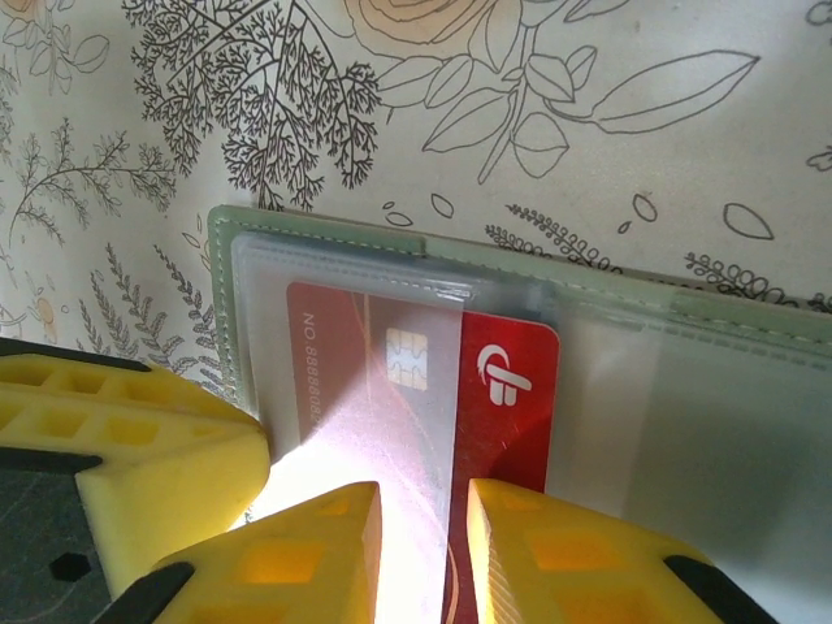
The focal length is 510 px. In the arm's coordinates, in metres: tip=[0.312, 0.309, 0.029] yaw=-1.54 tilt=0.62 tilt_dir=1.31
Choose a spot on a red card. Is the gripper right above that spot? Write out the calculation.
Red card: pixel (510, 356)
Going straight down, the gripper lands at: (442, 489)
Gap right in the image ≈ 0.013 m
Gap up in the image ≈ 0.030 m
Image right, in the arm's axes = (cos(yaw), sin(yaw)) = (cos(-1.54), sin(-1.54)) = (0.031, -1.000)
Image up, in the arm's axes = (-sin(yaw), cos(yaw)) = (1.000, 0.031)
Move = gap right × image right + gap up × image up = 0.013 × (0.031, -1.000) + 0.030 × (1.000, 0.031) = (0.030, -0.012) m
Target = tip + move = (0.312, 0.309) + (0.030, -0.012) = (0.342, 0.297) m
Length of the move = √(0.030² + (-0.012)²) = 0.032 m
Lined up (within 0.02 m)? 0.032 ≥ 0.02, so no
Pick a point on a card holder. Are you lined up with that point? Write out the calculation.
Card holder: pixel (692, 432)
Going straight down, the gripper lands at: (442, 489)
Gap right in the image ≈ 0.040 m
Gap up in the image ≈ 0.021 m
Image right, in the arm's axes = (cos(yaw), sin(yaw)) = (cos(-1.54), sin(-1.54)) = (0.031, -1.000)
Image up, in the arm's axes = (-sin(yaw), cos(yaw)) = (1.000, 0.031)
Move = gap right × image right + gap up × image up = 0.040 × (0.031, -1.000) + 0.021 × (1.000, 0.031) = (0.022, -0.039) m
Target = tip + move = (0.312, 0.309) + (0.022, -0.039) = (0.334, 0.270) m
Length of the move = √(0.022² + (-0.039)²) = 0.045 m
Lined up (within 0.02 m)? 0.045 ≥ 0.02, so no
